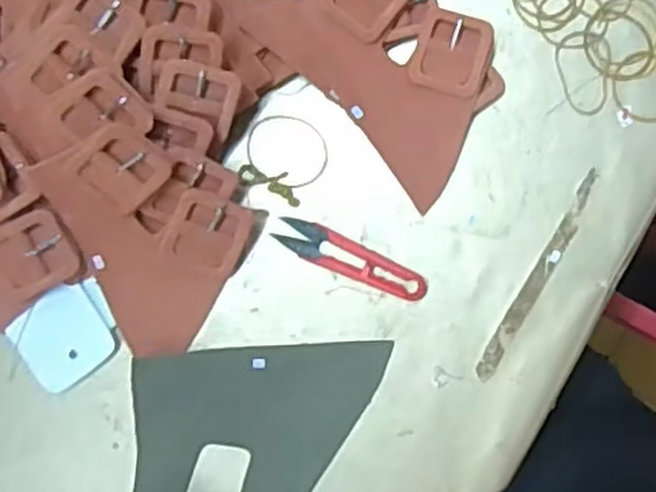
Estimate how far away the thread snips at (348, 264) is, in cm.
48.2
